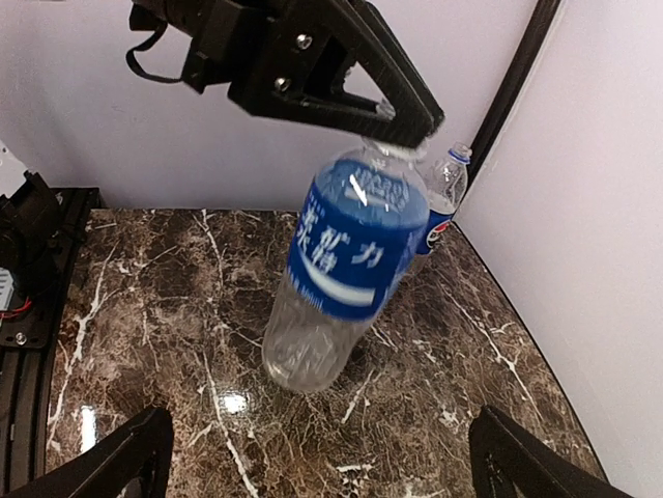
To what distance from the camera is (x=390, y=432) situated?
0.364 meters

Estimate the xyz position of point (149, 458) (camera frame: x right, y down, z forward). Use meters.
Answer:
(-0.047, 0.057, 0.078)

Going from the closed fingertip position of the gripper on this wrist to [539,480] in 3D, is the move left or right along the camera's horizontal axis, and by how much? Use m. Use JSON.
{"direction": "right", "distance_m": 0.047}

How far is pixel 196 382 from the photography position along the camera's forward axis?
350 mm

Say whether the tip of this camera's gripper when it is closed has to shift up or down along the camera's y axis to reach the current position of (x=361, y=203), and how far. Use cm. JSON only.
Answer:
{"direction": "up", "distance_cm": 7.3}

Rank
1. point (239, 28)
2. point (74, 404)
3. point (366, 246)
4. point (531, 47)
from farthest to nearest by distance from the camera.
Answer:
point (531, 47)
point (74, 404)
point (366, 246)
point (239, 28)

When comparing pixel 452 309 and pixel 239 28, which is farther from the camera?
pixel 452 309

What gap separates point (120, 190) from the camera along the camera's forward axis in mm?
547

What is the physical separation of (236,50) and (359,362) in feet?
1.244

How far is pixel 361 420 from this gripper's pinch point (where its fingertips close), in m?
0.311

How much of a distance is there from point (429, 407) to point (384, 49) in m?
0.402

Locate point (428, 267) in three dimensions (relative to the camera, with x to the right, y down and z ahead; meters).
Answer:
(0.186, 0.031, 0.601)

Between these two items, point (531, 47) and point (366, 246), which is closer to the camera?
point (366, 246)

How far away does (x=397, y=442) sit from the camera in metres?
0.356

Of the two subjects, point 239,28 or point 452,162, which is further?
point 452,162

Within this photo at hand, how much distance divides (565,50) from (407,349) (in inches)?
23.06

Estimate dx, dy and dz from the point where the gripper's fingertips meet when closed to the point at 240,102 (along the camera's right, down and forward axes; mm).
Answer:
(-36, -117, 53)

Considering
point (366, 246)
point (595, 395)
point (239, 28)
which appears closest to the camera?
point (239, 28)

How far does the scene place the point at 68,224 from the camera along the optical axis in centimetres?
44.5

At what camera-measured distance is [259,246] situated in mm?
530

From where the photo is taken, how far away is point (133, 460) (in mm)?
69

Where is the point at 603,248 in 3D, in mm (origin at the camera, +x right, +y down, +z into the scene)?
(442, -2, 436)

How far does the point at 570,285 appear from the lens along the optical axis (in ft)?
1.623

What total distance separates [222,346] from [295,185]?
349 millimetres

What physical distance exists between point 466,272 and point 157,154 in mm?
580

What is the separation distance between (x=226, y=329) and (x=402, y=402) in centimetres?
23.1

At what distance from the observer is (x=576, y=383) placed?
0.462 meters
